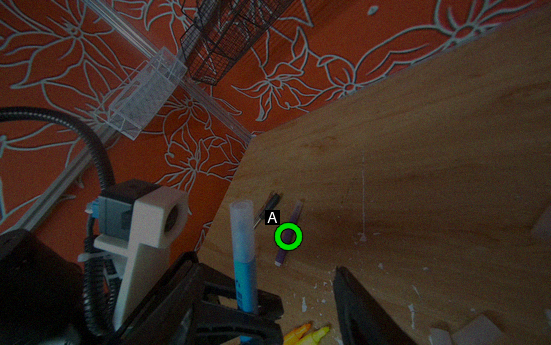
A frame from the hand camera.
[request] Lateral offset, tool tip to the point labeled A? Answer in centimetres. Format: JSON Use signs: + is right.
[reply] {"right_cm": 4.5}
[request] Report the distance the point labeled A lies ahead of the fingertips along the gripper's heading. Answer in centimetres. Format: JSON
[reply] {"estimate_cm": 24.0}
